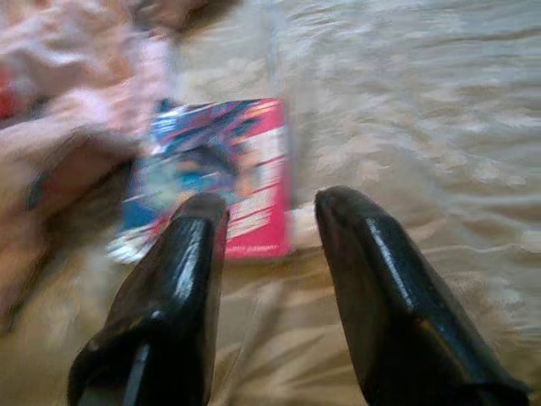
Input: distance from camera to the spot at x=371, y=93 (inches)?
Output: It's roughly 15.7 in from the lens.
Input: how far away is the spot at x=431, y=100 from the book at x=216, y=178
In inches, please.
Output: Somewhere around 10.0 in.
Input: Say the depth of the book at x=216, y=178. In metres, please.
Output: The camera is 0.332 m from the book at x=216, y=178.
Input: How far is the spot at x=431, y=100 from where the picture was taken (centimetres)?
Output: Roughly 37.8 cm.
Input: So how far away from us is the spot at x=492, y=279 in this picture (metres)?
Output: Close to 0.250 m.
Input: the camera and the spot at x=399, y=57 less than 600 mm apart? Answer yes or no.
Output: Yes
